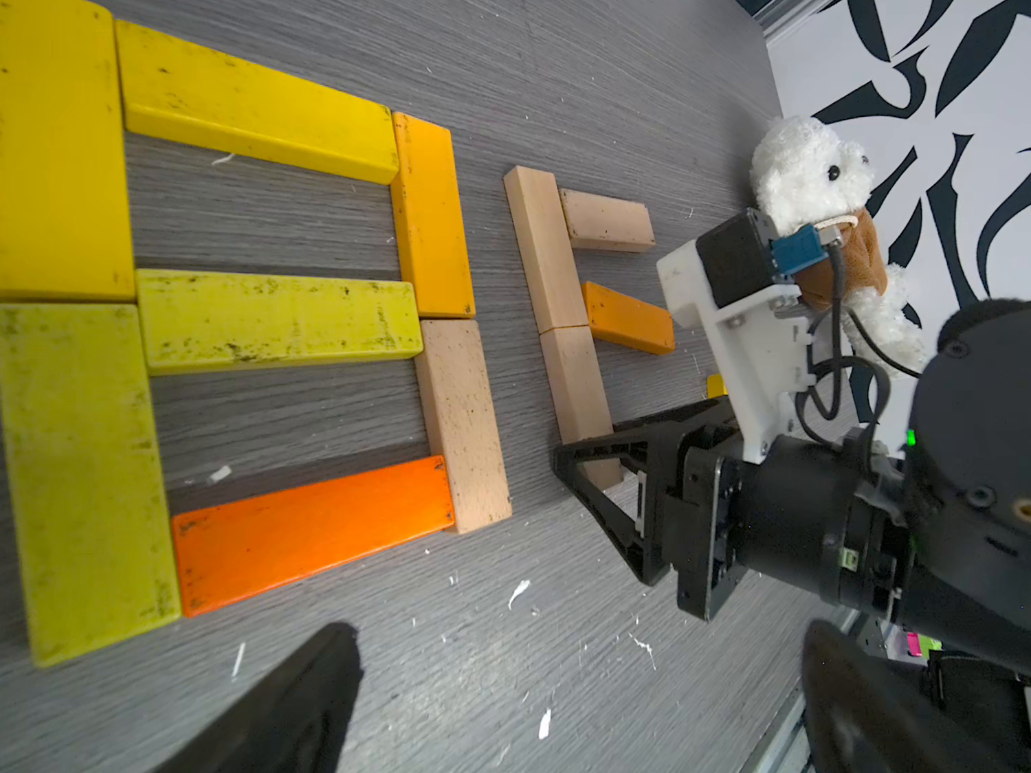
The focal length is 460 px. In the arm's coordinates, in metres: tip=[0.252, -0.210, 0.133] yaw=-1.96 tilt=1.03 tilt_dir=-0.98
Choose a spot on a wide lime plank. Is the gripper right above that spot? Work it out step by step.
Wide lime plank: at (82, 479)
Going straight down, the gripper lands at: (359, 606)
Error right in the picture ≈ -0.084 m
Error up in the picture ≈ 0.036 m
Picture right, in the arm's axes = (cos(yaw), sin(yaw)) = (cos(-1.96), sin(-1.96)) = (-0.379, -0.925)
Picture up, in the arm's axes = (-sin(yaw), cos(yaw)) = (0.925, -0.379)
Move = error right × picture right + error up × picture up = -0.084 × (-0.379, -0.925) + 0.036 × (0.925, -0.379) = (0.065, 0.064) m
New position = tip + move = (0.252, -0.210) + (0.065, 0.064) = (0.317, -0.146) m
Distance to move = √(0.065² + 0.064²) = 0.091 m
Lined up (within 0.02 m)? 0.091 ≥ 0.02, so no
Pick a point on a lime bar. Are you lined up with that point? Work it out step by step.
Lime bar: at (278, 319)
Going straight down, the gripper lands at: (359, 606)
Error right in the picture ≈ -0.047 m
Error up in the picture ≈ 0.093 m
Picture right, in the arm's axes = (cos(yaw), sin(yaw)) = (cos(-1.96), sin(-1.96)) = (-0.379, -0.925)
Picture up, in the arm's axes = (-sin(yaw), cos(yaw)) = (0.925, -0.379)
Move = error right × picture right + error up × picture up = -0.047 × (-0.379, -0.925) + 0.093 × (0.925, -0.379) = (0.104, 0.008) m
New position = tip + move = (0.252, -0.210) + (0.104, 0.008) = (0.356, -0.202) m
Distance to move = √(0.104² + 0.008²) = 0.104 m
Lined up (within 0.02 m)? 0.104 ≥ 0.02, so no
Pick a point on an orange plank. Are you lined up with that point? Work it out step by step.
Orange plank: at (314, 532)
Going straight down, the gripper lands at: (359, 606)
Error right in the picture ≈ -0.024 m
Error up in the picture ≈ 0.025 m
Picture right, in the arm's axes = (cos(yaw), sin(yaw)) = (cos(-1.96), sin(-1.96)) = (-0.379, -0.925)
Picture up, in the arm's axes = (-sin(yaw), cos(yaw)) = (0.925, -0.379)
Move = error right × picture right + error up × picture up = -0.024 × (-0.379, -0.925) + 0.025 × (0.925, -0.379) = (0.032, 0.013) m
New position = tip + move = (0.252, -0.210) + (0.032, 0.013) = (0.284, -0.197) m
Distance to move = √(0.032² + 0.013²) = 0.035 m
Lined up (within 0.02 m)? 0.035 ≥ 0.02, so no
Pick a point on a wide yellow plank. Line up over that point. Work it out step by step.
Wide yellow plank: at (49, 147)
Going straight down, the gripper lands at: (359, 606)
Error right in the picture ≈ -0.111 m
Error up in the picture ≈ 0.122 m
Picture right, in the arm's axes = (cos(yaw), sin(yaw)) = (cos(-1.96), sin(-1.96)) = (-0.379, -0.925)
Picture up, in the arm's axes = (-sin(yaw), cos(yaw)) = (0.925, -0.379)
Move = error right × picture right + error up × picture up = -0.111 × (-0.379, -0.925) + 0.122 × (0.925, -0.379) = (0.155, 0.056) m
New position = tip + move = (0.252, -0.210) + (0.155, 0.056) = (0.407, -0.154) m
Distance to move = √(0.155² + 0.056²) = 0.165 m
Lined up before moving (within 0.02 m)? 0.165 ≥ 0.02, so no
